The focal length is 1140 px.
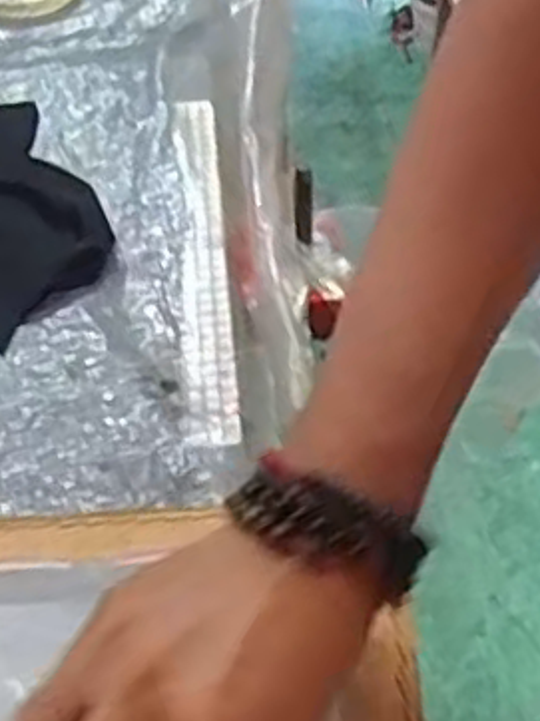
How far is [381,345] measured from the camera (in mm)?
411

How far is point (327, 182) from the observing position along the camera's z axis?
214.6cm

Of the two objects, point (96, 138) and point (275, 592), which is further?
point (96, 138)

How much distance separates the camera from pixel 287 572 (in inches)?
15.59

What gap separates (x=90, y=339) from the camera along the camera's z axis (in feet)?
2.269

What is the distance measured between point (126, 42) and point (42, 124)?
0.422ft

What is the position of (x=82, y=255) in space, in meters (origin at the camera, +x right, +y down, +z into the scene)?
(-0.121, -0.067, 0.723)

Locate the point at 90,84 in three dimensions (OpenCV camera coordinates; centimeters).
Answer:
(-14.2, -21.8, 87.9)

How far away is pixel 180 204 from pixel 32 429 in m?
0.207

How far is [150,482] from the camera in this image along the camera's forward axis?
0.619 metres

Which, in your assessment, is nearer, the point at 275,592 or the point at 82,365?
the point at 275,592

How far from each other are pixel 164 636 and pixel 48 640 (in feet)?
0.360

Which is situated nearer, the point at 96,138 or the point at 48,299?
the point at 48,299

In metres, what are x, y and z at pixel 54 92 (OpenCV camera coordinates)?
(-0.169, -0.210, 0.870)

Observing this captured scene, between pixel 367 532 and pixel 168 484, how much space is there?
23.6cm

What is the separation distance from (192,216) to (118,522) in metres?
0.306

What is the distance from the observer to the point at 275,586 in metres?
0.392

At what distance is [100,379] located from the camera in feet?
2.201

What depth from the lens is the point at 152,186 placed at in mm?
789

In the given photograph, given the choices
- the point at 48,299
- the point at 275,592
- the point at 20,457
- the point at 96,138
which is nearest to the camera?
the point at 275,592

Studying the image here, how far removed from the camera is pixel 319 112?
7.534ft

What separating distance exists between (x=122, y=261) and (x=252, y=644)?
39.8 centimetres

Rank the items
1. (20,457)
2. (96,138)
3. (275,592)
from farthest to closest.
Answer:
(96,138) > (20,457) > (275,592)
